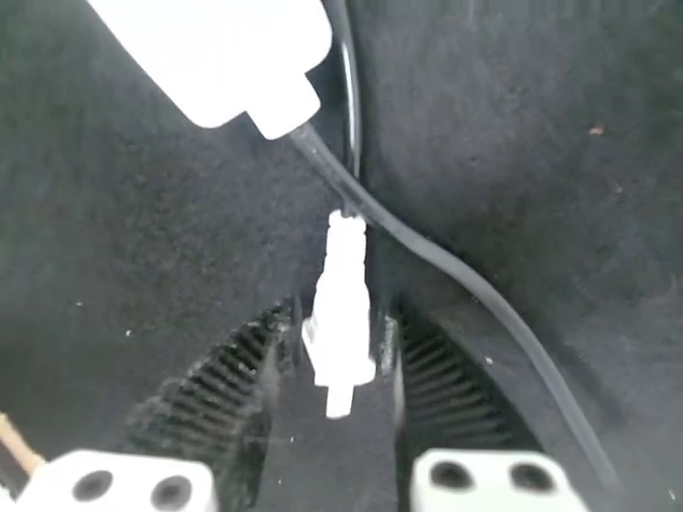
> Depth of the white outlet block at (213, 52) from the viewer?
Close to 8.0 cm.
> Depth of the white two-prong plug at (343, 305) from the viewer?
Close to 11.7 cm.
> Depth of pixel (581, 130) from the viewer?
Close to 10.1 cm.
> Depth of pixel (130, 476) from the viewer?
Close to 7.5 cm.
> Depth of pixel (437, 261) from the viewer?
Close to 11.9 cm.
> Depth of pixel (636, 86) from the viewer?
Close to 9.6 cm.
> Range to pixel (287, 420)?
I'd estimate 15.4 cm.
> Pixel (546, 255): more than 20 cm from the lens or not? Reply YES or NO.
NO.
